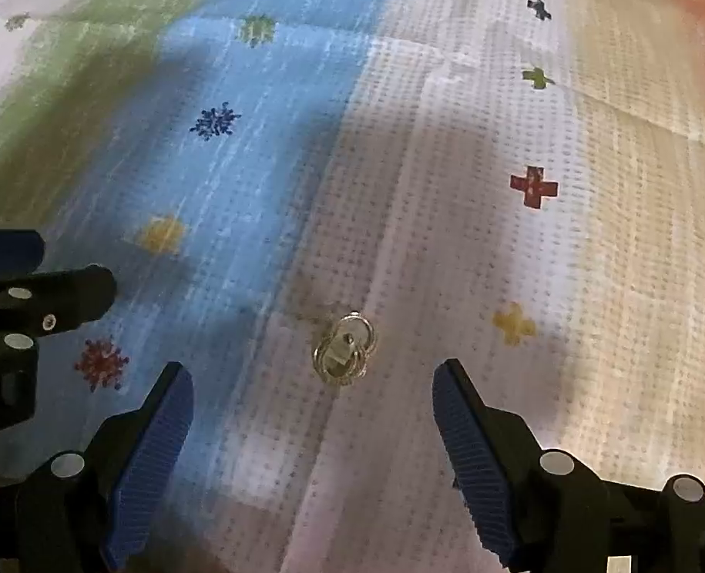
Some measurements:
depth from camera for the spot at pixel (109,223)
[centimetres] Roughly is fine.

18

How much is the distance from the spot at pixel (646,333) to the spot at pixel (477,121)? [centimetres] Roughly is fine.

11

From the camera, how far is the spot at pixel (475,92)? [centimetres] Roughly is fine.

20

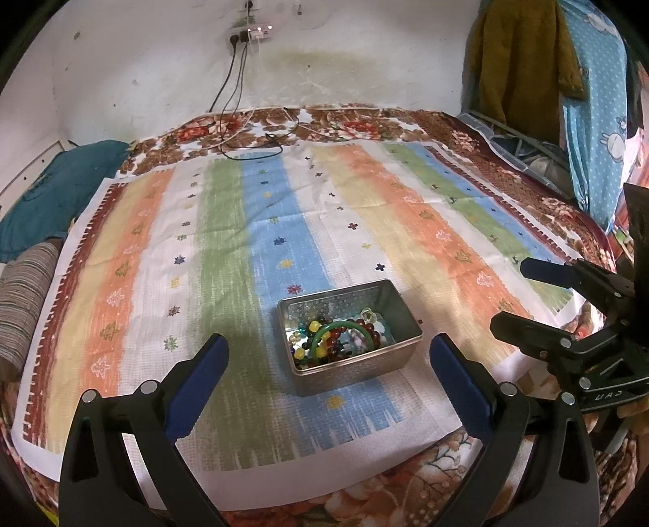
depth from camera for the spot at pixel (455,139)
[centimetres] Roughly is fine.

98

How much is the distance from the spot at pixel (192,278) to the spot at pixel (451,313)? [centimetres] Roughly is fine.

41

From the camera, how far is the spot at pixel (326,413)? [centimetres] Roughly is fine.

24

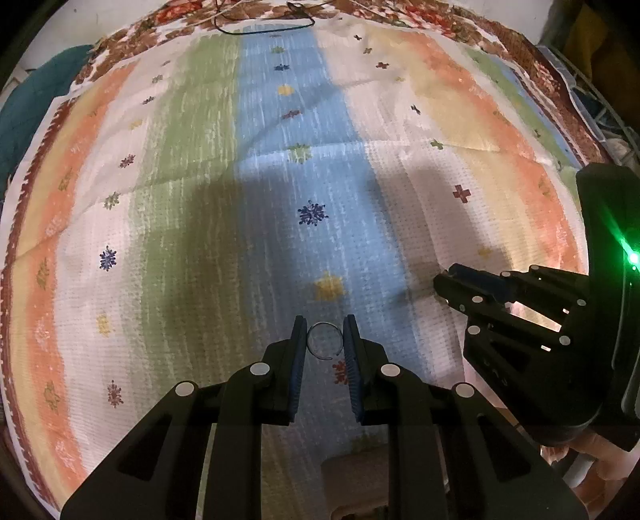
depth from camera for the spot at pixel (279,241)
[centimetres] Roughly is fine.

18

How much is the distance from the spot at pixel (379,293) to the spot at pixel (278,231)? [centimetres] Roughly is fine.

9

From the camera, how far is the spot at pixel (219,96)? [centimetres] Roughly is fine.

22

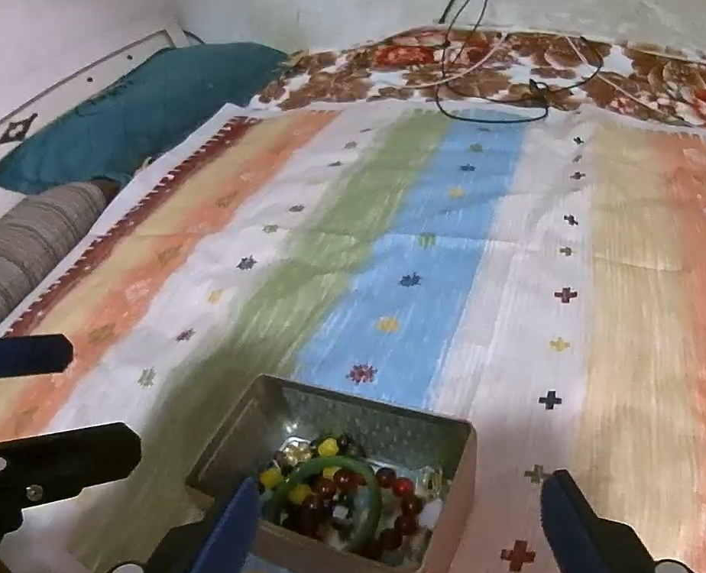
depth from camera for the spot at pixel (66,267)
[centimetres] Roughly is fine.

65

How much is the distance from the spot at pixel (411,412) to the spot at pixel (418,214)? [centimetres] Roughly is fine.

31

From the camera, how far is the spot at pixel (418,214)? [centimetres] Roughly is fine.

52

